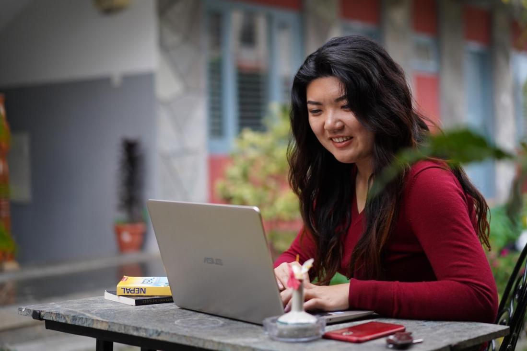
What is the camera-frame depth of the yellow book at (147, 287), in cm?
365.7
